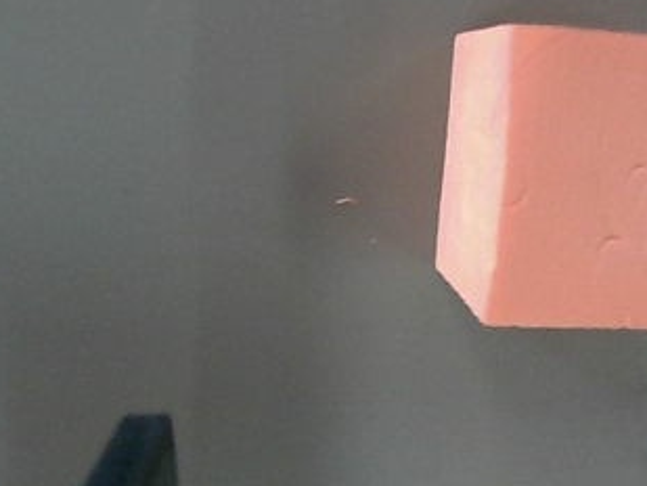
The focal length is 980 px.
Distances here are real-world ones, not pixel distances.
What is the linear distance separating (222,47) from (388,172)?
0.053 metres

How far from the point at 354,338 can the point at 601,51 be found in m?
0.107

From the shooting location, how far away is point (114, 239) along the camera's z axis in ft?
0.845

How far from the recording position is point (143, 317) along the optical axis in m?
0.262

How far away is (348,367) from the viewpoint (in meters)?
0.267

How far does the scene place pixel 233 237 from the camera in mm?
259

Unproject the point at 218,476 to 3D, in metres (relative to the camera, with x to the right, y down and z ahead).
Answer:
(-0.028, 0.063, 0.271)

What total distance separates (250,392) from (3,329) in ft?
0.215

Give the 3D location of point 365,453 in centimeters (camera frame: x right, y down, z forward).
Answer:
(1.2, 5.8, 27.2)

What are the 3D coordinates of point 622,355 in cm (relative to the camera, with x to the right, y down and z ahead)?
(8.4, 3.1, 27.1)

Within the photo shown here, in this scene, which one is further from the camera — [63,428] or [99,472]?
[63,428]

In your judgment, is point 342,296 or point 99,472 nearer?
point 99,472

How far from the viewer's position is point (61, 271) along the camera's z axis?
259 mm

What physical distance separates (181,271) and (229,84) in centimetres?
5.0

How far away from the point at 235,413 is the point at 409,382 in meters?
0.048

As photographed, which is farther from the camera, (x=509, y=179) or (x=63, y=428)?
(x=63, y=428)

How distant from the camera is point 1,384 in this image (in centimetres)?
26.3

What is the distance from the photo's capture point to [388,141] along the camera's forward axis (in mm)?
256

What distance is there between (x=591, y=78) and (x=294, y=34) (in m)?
0.084

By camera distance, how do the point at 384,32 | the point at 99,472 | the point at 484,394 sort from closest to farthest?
the point at 99,472 → the point at 384,32 → the point at 484,394

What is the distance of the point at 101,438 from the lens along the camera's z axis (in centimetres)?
26.8

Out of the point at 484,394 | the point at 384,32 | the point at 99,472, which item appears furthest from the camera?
the point at 484,394

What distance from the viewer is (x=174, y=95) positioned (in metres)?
0.251
